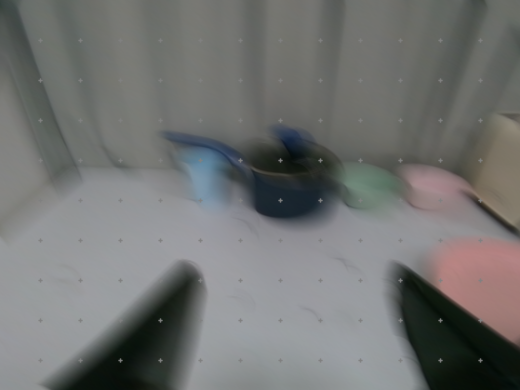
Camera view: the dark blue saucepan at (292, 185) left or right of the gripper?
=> Right, judging by the image.
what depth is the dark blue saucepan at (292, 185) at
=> Roughly 20.8 in from the viewpoint.
